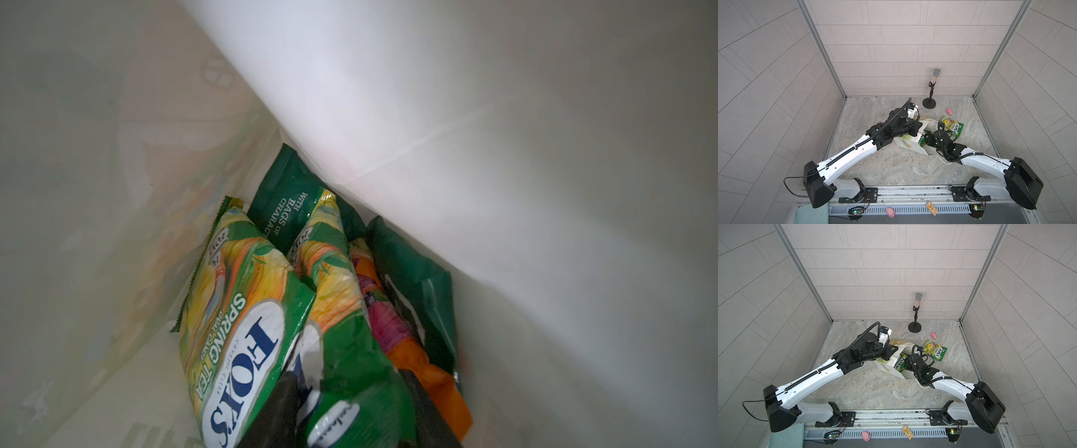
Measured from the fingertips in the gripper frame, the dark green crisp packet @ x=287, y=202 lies 48 mm to the left, 18 mm up and 145 mm forward.
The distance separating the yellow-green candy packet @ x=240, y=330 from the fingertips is 67 mm.
